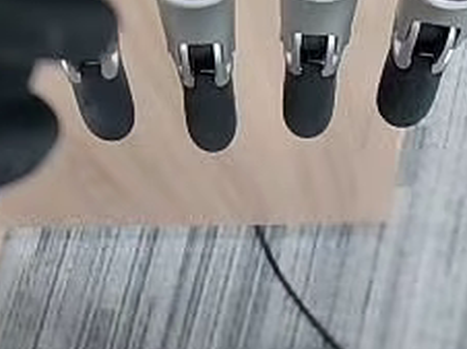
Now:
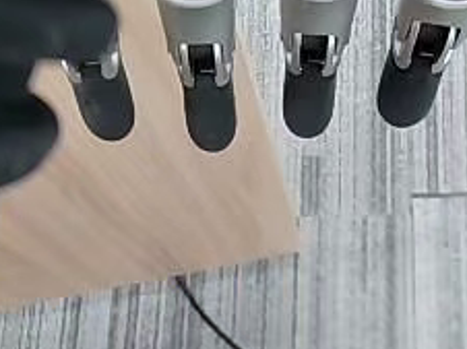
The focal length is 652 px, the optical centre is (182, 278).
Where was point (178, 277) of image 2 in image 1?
[258, 227]
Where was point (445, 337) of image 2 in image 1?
out of view
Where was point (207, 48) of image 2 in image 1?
on the gripper
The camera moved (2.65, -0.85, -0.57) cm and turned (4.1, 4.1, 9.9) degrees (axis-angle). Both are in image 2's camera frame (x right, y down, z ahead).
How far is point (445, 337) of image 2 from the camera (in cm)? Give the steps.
Same point in image 1: out of view, so can't triangulate
Depth ≈ 61.2 cm
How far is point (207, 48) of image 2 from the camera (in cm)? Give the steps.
Same point in image 1: it moves with the camera, so can't triangulate
Depth ≈ 15.9 cm
